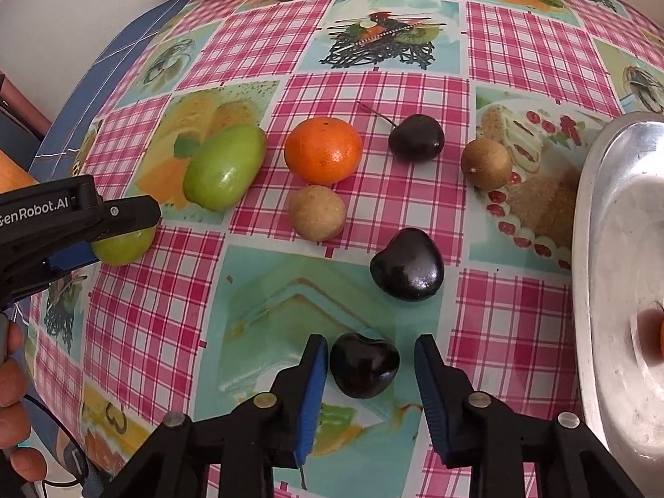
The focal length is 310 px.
How wide should I open the fingers to get around the dark cherry at (365, 366)?
About 2.7cm across.
Quick one: depth of the dark cherry at (365, 366)?
Approximately 11.1cm.
